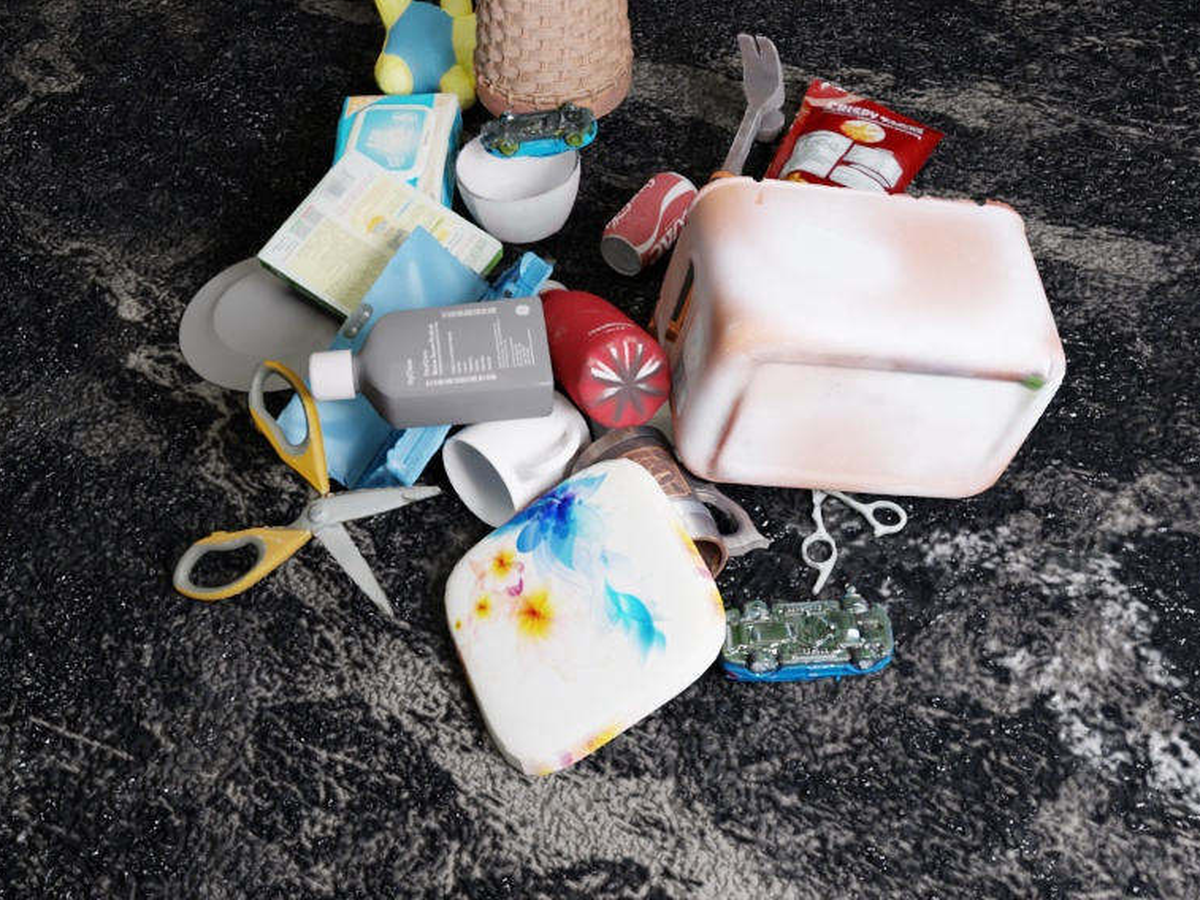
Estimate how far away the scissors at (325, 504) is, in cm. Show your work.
Edges: (285, 364), (191, 598)
Real size parallel to the image plane ≈ 18.6 cm
Size in the image = √((285 − 191)² + (598 − 364)²) = 252 px
Focal length ≈ 1450 px
Depth = focal length × real size / size in the image = 1450 × 18.6 / 252 = 107.0 cm
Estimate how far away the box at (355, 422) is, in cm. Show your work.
Edges: (528, 252), (358, 488)
Real size parallel to the image plane ≈ 22.9 cm
Size in the image = √((528 − 358)² + (488 − 252)²) = 291 px
Depth = focal length × real size / size in the image = 1450 × 22.9 / 291 = 114.1 cm
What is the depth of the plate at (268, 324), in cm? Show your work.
Edges: (197, 291), (305, 372)
Real size parallel to the image plane ≈ 11.9 cm
Size in the image = √((305 − 197)² + (372 − 291)²) = 135 px
Depth = focal length × real size / size in the image = 1450 × 11.9 / 135 = 127.8 cm
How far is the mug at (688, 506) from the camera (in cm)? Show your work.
Edges: (595, 439), (754, 550)
Real size parallel to the image plane ≈ 14.2 cm
Size in the image = √((754 − 595)² + (550 − 439)²) = 194 px
Depth = focal length × real size / size in the image = 1450 × 14.2 / 194 = 106.1 cm
